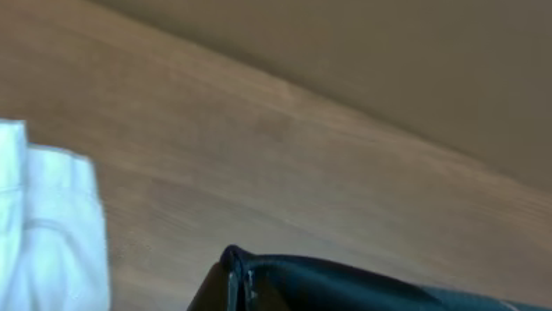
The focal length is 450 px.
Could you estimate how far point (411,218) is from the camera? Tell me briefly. The depth is 482 millimetres.
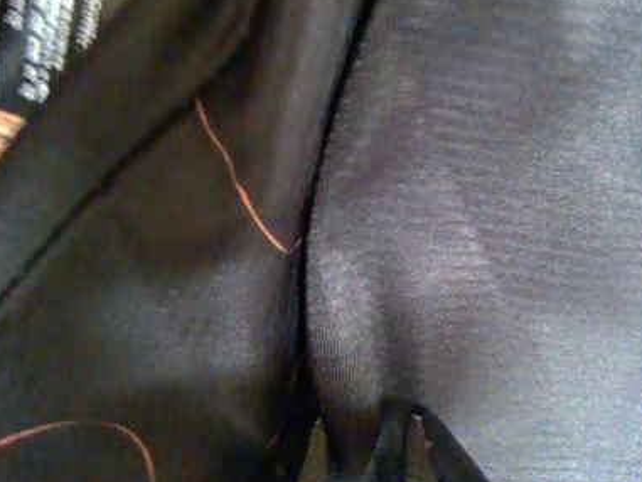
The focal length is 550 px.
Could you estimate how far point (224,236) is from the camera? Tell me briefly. The depth is 96 millimetres.
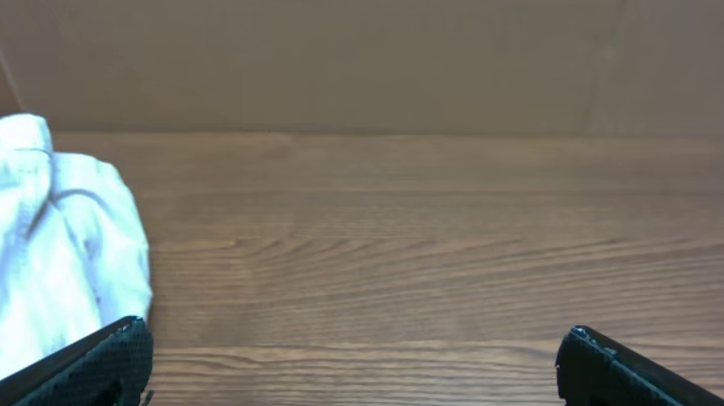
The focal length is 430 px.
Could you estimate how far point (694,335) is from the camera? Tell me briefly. The depth is 320 millimetres.
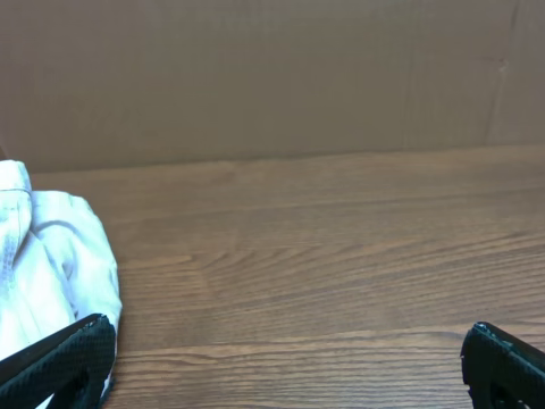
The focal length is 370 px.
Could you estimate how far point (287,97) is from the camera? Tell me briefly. The depth is 578 millimetres.
